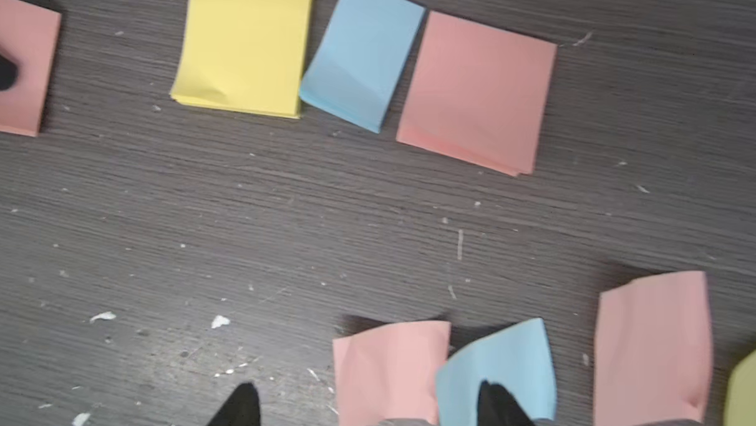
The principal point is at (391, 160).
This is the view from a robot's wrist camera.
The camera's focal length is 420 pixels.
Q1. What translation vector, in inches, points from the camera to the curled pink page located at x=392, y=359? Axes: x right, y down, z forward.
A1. (0.4, 4.2, 9.7)

